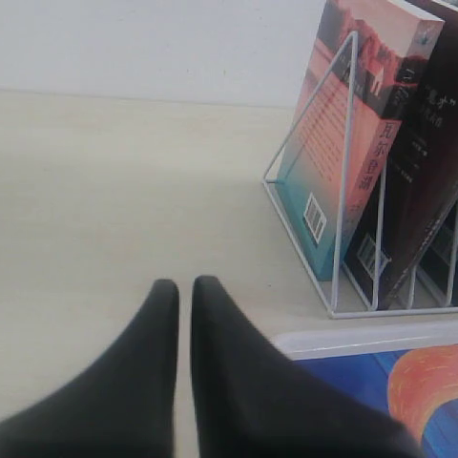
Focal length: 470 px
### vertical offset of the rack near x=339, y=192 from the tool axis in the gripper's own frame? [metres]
0.048 metres down

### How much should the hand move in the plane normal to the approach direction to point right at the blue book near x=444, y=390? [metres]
0.169 metres right; 0.151 metres down

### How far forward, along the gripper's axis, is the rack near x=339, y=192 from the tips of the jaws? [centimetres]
About 25.4 centimetres

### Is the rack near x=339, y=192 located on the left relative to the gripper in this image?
Nope

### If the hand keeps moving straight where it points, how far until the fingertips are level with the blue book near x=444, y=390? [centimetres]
About 15.1 centimetres

